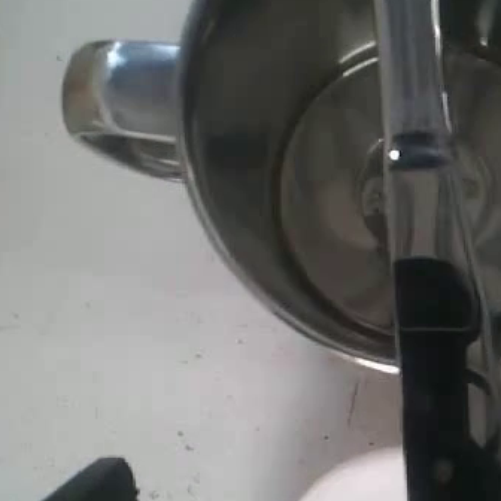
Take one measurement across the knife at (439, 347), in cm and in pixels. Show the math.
True span ≈ 1.4 cm
Edge pixels: (396, 351), (493, 343)
Apparent span = √((493 − 396)² + (351 − 343)²) = 97 px
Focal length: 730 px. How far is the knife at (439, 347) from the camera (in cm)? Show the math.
Depth = focal length × true span ÷ apparent span = 730 × 1.4 ÷ 97 = 10.5 cm
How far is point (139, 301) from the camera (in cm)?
19.4
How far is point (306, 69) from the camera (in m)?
0.172
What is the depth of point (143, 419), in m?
0.193
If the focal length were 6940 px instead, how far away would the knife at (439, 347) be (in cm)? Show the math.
Depth = focal length × true span ÷ apparent span = 6940 × 1.4 ÷ 97 = 100.2 cm
